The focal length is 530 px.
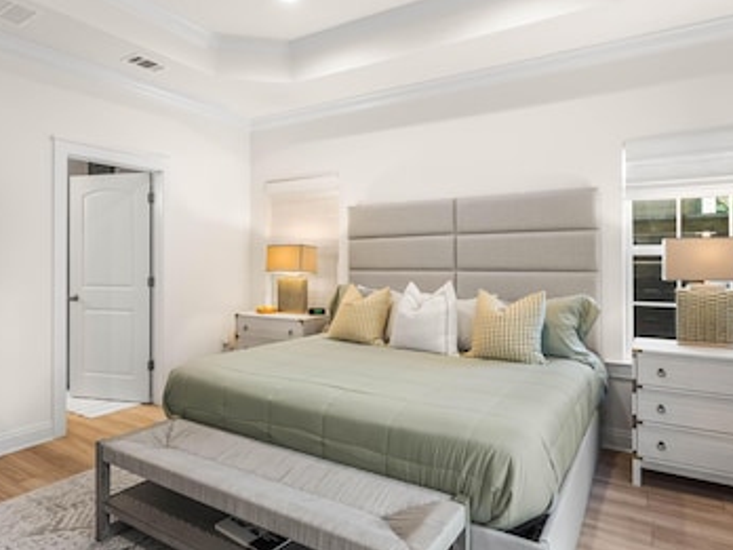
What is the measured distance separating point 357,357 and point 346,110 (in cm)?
241

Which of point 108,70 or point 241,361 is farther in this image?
point 108,70

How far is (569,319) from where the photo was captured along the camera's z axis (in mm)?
3332

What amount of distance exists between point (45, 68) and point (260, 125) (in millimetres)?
2072

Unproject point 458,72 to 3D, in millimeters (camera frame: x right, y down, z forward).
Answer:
(648, -1498, 3938)

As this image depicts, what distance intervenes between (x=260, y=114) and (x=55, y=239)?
224 cm

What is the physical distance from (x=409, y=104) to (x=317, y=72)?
2.75 ft

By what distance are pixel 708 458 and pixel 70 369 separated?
4823mm

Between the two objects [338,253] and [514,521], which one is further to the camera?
[338,253]

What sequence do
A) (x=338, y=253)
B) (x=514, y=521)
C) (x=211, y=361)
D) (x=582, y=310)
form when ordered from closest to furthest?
(x=514, y=521), (x=211, y=361), (x=582, y=310), (x=338, y=253)

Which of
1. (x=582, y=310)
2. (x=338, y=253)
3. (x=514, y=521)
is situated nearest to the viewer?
(x=514, y=521)

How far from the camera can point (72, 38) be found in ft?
10.4

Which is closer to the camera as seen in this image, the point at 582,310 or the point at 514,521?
the point at 514,521

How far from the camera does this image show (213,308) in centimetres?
486

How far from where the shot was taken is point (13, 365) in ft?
10.8

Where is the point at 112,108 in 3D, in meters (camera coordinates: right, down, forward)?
(-1.95, -1.27, 3.84)

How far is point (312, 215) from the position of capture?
15.8ft

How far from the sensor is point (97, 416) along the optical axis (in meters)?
4.09

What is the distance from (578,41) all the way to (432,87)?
1096mm

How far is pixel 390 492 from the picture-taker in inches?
74.1

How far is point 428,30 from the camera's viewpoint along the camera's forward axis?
11.4ft

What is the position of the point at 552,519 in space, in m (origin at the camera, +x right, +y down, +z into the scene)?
(0.64, 0.85, 1.94)

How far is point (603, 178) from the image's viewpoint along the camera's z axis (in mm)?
3631
